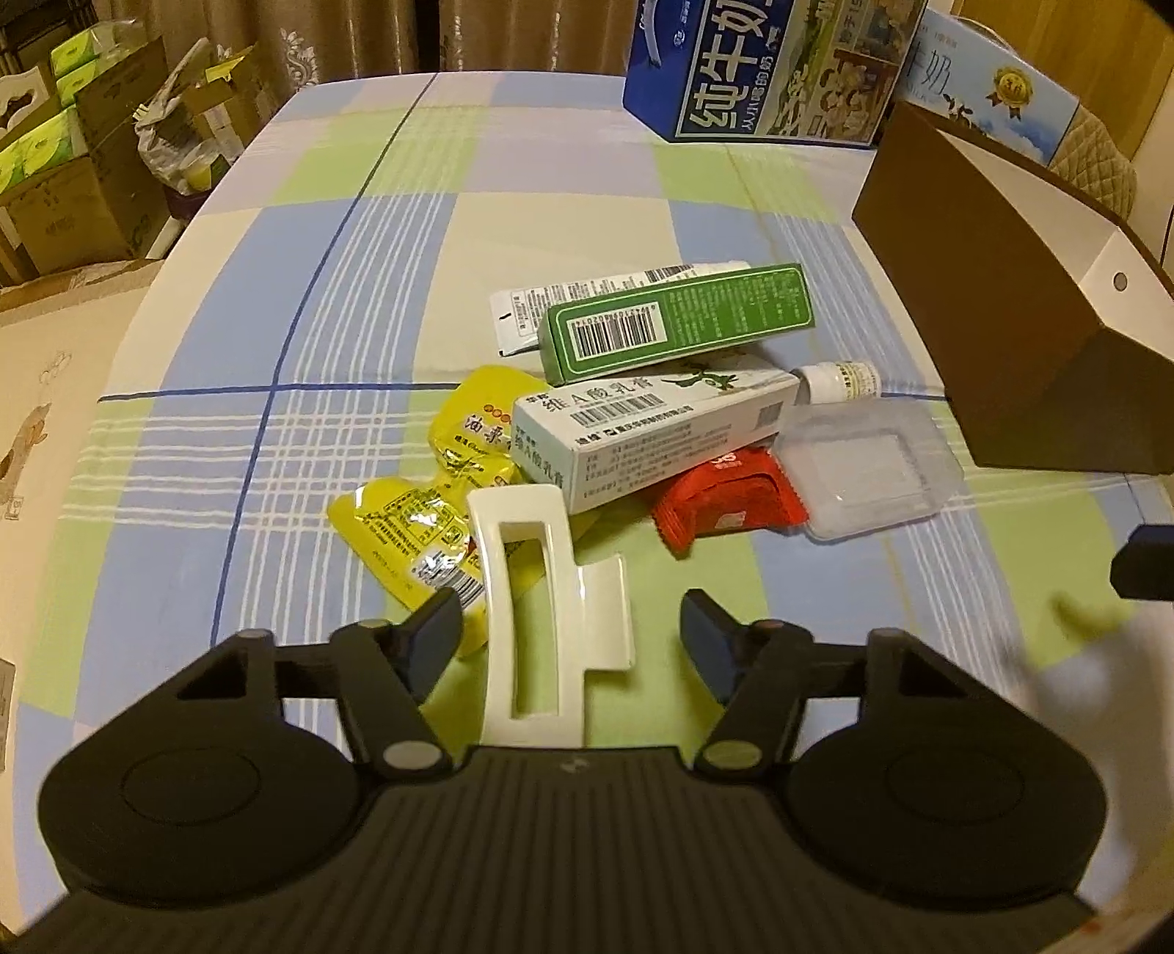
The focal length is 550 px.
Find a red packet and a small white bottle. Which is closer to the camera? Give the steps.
Red packet: pixel (723, 500), depth: about 21.0 cm
Small white bottle: pixel (841, 382), depth: about 24.8 cm
Comparison: 21.0 < 24.8
Closer to the camera: red packet
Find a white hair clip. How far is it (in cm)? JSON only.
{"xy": [529, 624], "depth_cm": 19.6}
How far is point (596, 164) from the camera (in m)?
0.377
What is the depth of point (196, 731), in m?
0.055
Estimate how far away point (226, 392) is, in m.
0.239
